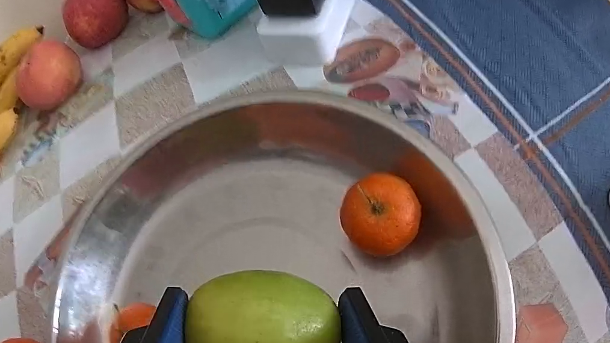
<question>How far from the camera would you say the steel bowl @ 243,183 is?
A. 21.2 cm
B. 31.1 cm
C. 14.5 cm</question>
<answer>A.</answer>
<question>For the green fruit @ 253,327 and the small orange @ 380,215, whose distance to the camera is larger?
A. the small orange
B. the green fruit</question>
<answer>A.</answer>
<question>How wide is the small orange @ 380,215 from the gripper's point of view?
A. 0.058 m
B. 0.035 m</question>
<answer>B.</answer>
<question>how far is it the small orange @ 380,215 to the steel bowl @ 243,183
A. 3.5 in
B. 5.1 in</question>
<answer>A.</answer>
